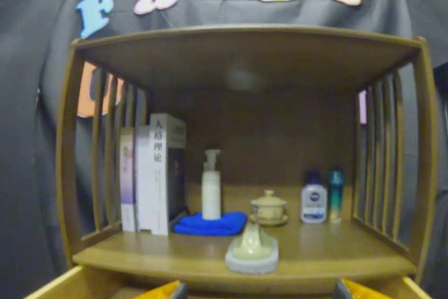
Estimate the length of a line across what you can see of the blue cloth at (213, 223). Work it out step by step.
Physical size ≈ 14.4 cm
Edge pixels: (175, 225), (245, 223)
Apparent size = sqrt((245 - 175)^2 + (225 - 223)^2) = 70 px
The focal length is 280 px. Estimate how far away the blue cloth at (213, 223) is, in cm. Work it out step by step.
Distance from the camera = focal length * physical size / apparent size = 280 * 14.4 / 70 = 57.6 cm
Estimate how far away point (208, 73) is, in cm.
54.1
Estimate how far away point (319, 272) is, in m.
0.369
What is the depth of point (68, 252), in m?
0.345
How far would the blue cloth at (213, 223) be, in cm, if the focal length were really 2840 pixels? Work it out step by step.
Distance from the camera = focal length * physical size / apparent size = 2840 * 14.4 / 70 = 584.2 cm
